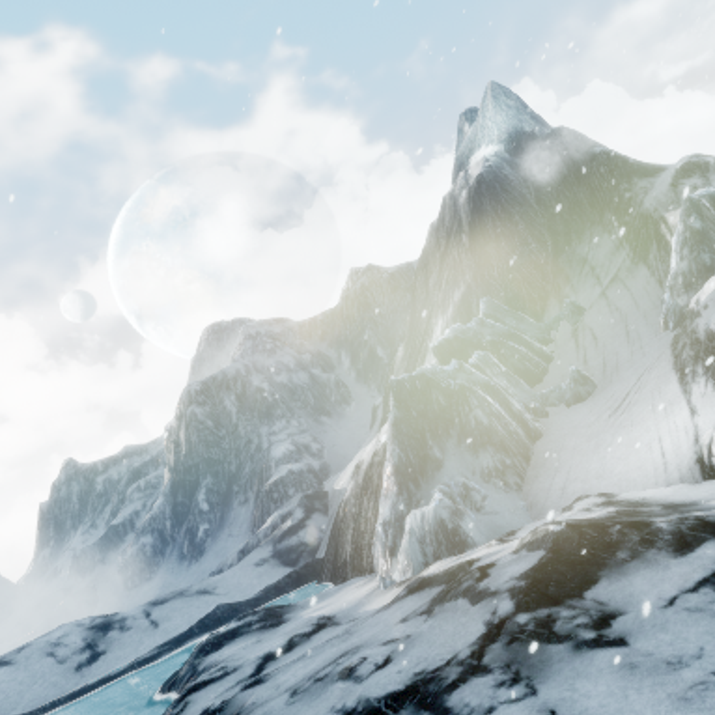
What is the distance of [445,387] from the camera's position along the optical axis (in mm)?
27785

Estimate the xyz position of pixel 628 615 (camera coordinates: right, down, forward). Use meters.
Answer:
(4.11, 3.84, 9.25)

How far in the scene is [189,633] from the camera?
32292 millimetres

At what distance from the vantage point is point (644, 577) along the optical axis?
10260 mm

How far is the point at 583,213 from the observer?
41.0 metres

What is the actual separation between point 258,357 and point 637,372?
61.0 metres

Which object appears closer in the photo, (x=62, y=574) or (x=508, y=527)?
(x=508, y=527)

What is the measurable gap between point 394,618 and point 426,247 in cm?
4107

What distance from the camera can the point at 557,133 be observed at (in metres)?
46.4

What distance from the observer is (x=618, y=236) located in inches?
1445

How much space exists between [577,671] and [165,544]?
6353 centimetres

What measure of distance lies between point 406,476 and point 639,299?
16.4 m

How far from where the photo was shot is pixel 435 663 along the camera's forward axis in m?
10.1

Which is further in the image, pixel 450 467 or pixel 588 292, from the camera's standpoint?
pixel 588 292

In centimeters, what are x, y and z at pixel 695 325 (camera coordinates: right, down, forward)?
(1258, -123, 2148)

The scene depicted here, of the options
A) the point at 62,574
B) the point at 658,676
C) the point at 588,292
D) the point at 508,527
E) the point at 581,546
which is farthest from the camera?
the point at 62,574

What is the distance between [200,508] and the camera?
64.5 m

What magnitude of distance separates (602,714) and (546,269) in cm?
3549

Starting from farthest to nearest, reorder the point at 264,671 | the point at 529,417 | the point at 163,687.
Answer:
the point at 529,417
the point at 163,687
the point at 264,671

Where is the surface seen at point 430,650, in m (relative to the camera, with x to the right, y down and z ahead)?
(1.28, 4.91, 10.67)

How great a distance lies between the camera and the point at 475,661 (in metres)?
9.61

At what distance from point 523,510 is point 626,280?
1843 cm

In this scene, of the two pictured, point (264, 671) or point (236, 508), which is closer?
point (264, 671)
